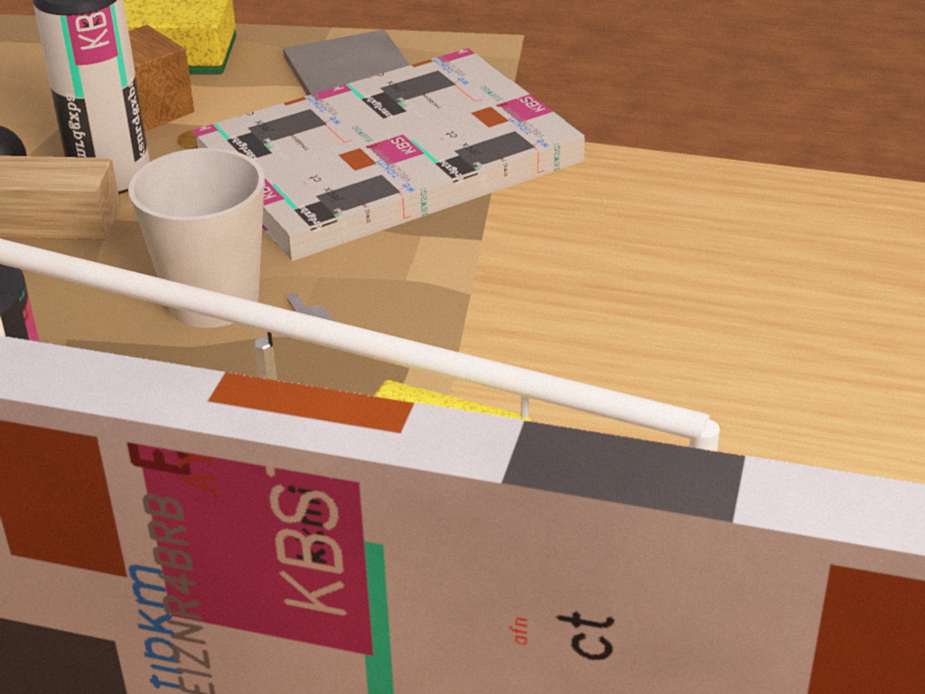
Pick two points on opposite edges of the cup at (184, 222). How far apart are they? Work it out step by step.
Actual span: about 6.7 cm
Opposite edges: (138, 220), (261, 226)
Apparent span = sqrt((261 - 138)^2 + (226 - 220)^2) = 123 px
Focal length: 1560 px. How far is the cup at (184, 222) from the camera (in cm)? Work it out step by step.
Depth = focal length * actual span / apparent span = 1560 * 6.7 / 123 = 85.0 cm
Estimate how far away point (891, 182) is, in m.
1.01
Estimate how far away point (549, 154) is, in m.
1.01
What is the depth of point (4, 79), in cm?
114.0
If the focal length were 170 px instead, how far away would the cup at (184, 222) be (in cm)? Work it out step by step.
Depth = focal length * actual span / apparent span = 170 * 6.7 / 123 = 9.3 cm
